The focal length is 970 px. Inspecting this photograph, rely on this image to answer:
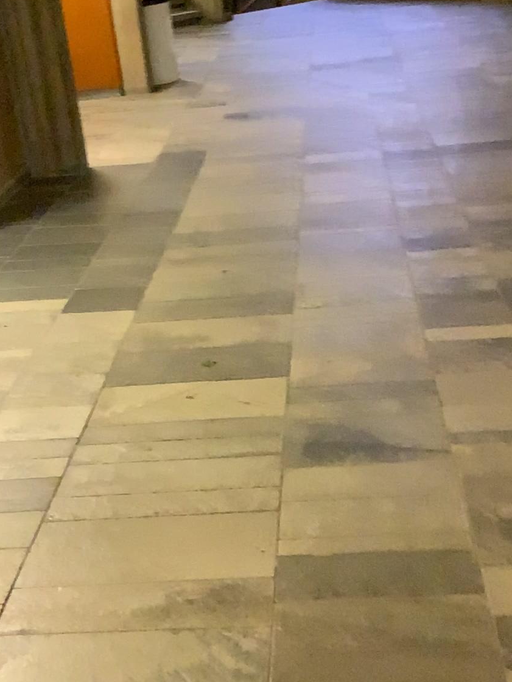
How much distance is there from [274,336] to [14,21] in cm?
262

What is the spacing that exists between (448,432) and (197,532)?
77 cm

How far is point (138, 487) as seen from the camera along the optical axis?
8.46ft

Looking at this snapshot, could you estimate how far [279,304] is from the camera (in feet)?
11.8

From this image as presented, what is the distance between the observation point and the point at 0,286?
403cm

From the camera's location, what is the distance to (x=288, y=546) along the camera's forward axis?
2.29 metres

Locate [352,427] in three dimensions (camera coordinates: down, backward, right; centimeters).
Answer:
(24, -275, 27)

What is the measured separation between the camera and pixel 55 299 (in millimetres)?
3839

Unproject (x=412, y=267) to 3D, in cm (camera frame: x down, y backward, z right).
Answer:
(-29, -379, 61)

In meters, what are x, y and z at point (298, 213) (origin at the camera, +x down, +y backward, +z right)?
(-0.60, -4.56, 0.20)

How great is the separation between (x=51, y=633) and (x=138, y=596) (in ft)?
0.66

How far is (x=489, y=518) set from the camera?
7.58ft

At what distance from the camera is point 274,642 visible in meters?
2.01

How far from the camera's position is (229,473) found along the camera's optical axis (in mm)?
2599

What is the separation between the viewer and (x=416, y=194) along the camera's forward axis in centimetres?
463
